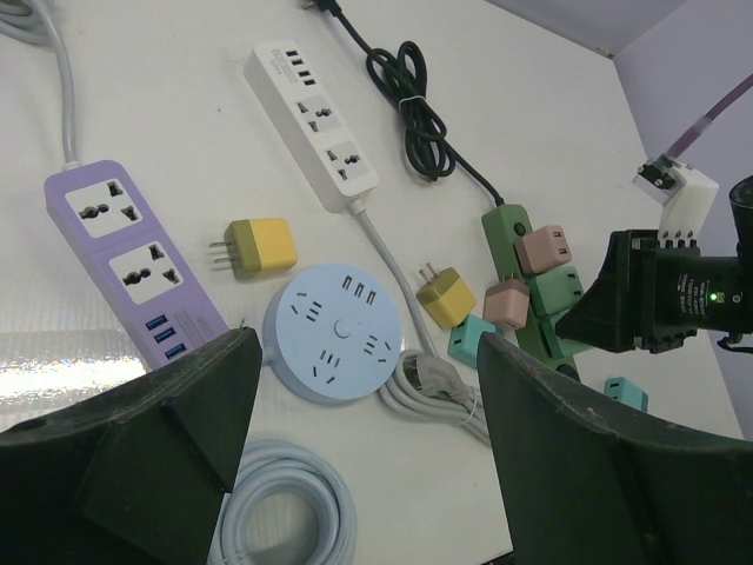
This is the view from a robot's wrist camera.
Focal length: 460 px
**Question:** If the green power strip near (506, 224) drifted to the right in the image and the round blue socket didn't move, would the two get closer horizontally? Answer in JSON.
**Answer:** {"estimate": "no"}

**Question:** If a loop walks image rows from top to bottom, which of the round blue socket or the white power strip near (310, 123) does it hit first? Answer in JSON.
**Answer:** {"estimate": "the white power strip"}

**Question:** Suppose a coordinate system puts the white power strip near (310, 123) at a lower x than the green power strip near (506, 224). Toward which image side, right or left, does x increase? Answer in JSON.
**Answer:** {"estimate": "right"}

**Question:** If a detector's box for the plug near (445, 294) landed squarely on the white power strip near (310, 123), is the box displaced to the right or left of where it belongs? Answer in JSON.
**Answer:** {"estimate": "left"}

